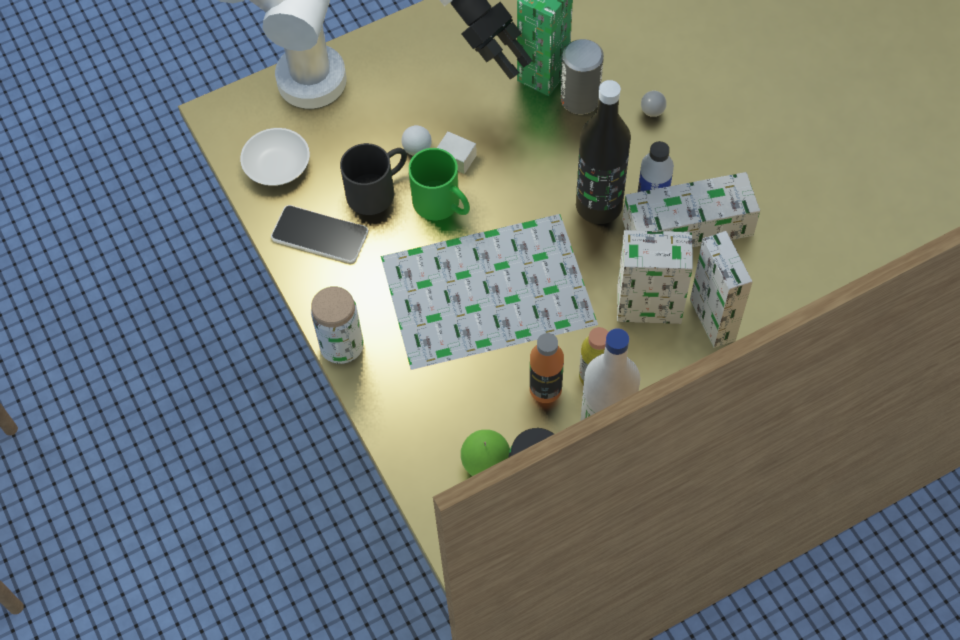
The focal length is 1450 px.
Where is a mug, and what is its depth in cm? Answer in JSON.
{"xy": [369, 177], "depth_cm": 236.3}
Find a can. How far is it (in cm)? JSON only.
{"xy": [581, 76], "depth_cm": 232.5}
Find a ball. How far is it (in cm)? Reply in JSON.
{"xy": [653, 103], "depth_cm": 237.9}
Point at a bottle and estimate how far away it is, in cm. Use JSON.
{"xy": [546, 369], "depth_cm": 207.2}
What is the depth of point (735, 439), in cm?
196.9
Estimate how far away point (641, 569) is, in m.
2.275
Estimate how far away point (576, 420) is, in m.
2.152
